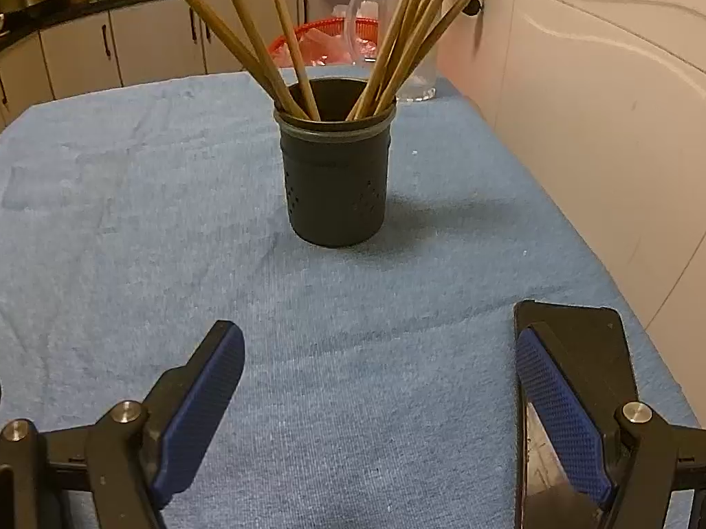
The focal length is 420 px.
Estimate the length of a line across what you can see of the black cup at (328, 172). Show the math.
Real size ~ 12.4 cm
Edge pixels: (321, 245), (339, 78)
Size in the image = sqrt((339 - 321)**2 + (245 - 78)**2) = 168 px
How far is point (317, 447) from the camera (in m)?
0.185
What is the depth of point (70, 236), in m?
0.292
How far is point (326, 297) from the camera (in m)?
0.266
